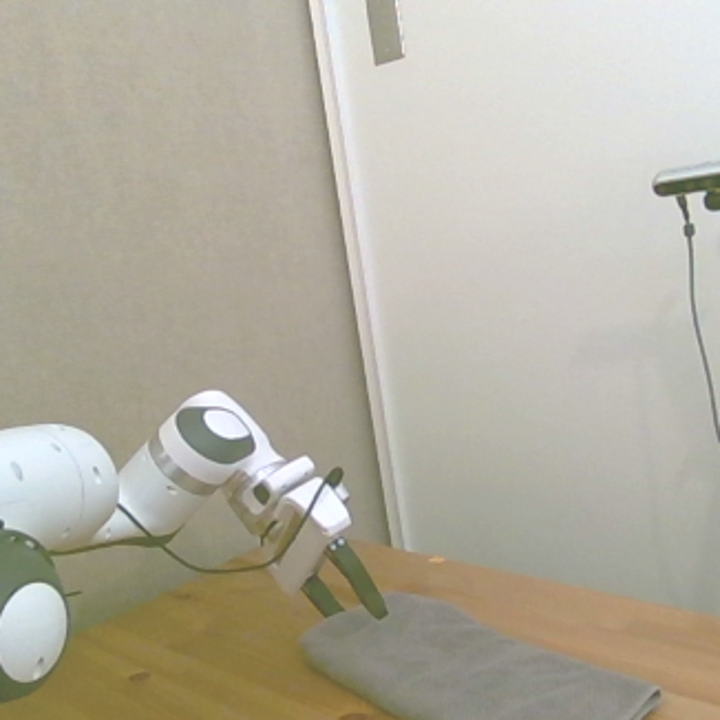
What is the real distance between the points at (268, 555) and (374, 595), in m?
0.18
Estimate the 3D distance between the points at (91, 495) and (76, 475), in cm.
2.7
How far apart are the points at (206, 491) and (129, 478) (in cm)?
8.6
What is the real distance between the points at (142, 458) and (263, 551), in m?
0.21
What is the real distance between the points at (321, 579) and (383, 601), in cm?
11.7
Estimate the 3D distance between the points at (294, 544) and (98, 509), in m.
0.28
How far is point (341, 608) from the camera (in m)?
1.06
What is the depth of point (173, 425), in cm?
95.3
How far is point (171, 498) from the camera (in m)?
0.96
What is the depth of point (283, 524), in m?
1.03
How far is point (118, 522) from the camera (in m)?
0.94
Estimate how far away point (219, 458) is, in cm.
95.8
